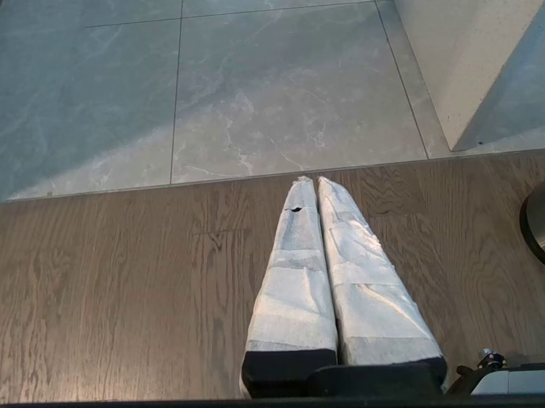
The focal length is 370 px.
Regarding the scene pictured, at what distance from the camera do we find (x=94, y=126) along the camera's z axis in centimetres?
95.9

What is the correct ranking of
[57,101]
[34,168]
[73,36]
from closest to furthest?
[34,168] → [57,101] → [73,36]

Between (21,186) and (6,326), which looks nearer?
(6,326)

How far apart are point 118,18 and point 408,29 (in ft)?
2.90

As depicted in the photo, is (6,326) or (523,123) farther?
(523,123)

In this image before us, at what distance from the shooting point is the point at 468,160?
2.793 ft

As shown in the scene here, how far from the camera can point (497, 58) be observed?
0.65 metres

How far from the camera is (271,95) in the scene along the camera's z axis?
38.65 inches

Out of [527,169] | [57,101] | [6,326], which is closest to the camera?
[6,326]

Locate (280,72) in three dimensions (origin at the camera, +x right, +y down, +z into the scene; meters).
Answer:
(0.020, -0.362, 1.022)

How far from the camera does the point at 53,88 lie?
103.5 cm

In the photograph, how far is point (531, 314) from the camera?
680mm

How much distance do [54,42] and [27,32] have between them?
112 mm

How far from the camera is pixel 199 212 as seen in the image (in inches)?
32.39

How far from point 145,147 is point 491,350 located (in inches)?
34.02

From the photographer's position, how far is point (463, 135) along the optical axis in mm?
808

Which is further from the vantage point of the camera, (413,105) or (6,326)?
(413,105)

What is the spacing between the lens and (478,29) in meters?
0.70

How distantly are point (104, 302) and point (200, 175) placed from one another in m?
0.34

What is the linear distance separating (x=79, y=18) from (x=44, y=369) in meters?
1.04

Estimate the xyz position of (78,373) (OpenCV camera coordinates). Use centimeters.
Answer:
(-35.4, 31.1, 67.4)

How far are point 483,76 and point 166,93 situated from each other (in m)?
0.76

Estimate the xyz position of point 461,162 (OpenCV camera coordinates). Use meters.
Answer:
(0.442, -0.097, 0.849)
